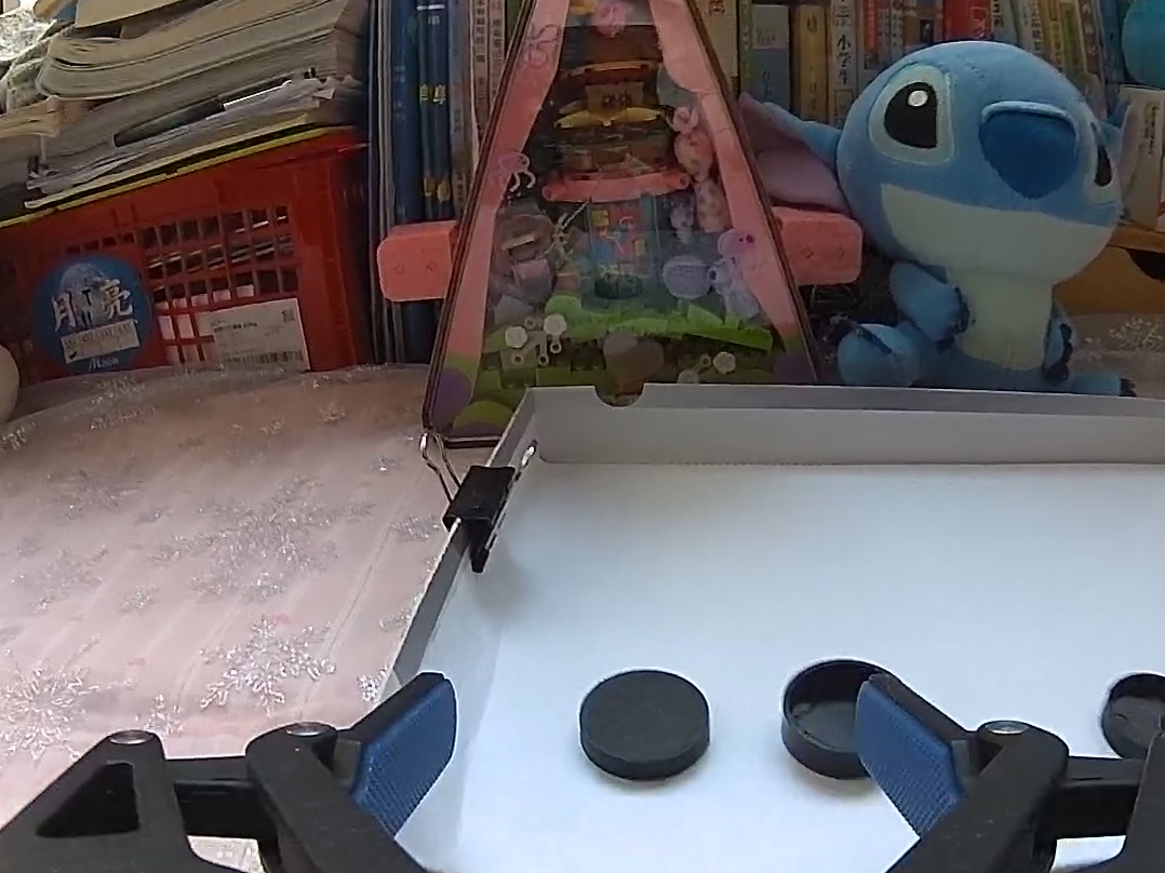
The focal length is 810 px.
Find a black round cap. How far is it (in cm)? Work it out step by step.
Location: (645, 720)
Opposite edges: (579, 725), (709, 725)
Size in pixels = 709 - 579 = 130 px
Physical size: about 3.3 cm
Depth = focal length * physical size / size in pixels = 810 * 3.3 / 130 = 20.6 cm
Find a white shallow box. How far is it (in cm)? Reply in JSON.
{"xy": [1018, 554], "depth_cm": 27.4}
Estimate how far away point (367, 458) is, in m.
0.34
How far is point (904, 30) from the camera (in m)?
0.42
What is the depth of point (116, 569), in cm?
26.5
